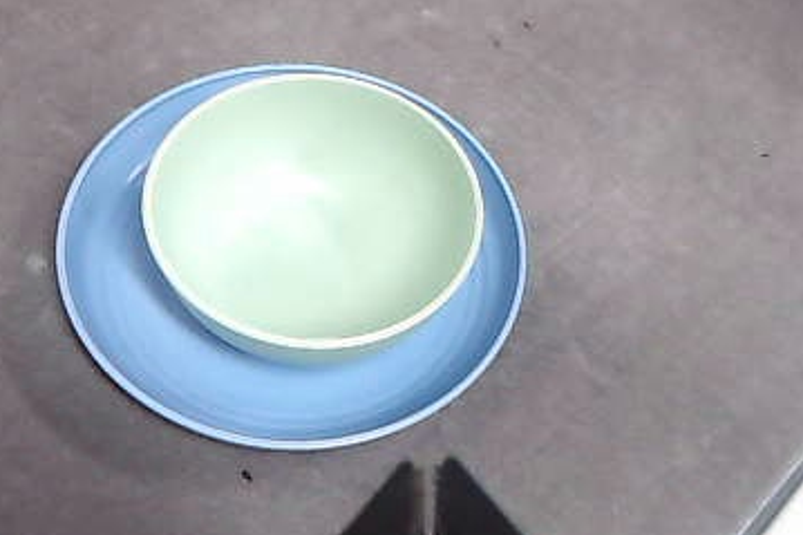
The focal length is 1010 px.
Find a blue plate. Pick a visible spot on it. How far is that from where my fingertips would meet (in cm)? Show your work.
Where the fingertips would meet: at (439, 491), depth: about 12.3 cm
Blue plate: at (238, 397), depth: about 41.7 cm
Forward = object depth - fingertip depth = 41.7 - 12.3 = 29.4 cm
Right of the fingertips: about -8.0 cm
Down from the fingertips: about 3.2 cm
Distance = sqrt(forward^2 + right^2 + down^2) = sqrt(29.4^2 + (-8.0)^2 + 3.2^2) = 30.6 cm
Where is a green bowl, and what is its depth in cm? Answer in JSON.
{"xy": [312, 207], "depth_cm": 47.8}
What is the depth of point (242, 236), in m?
0.467
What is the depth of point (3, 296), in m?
0.433
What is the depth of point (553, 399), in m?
0.438
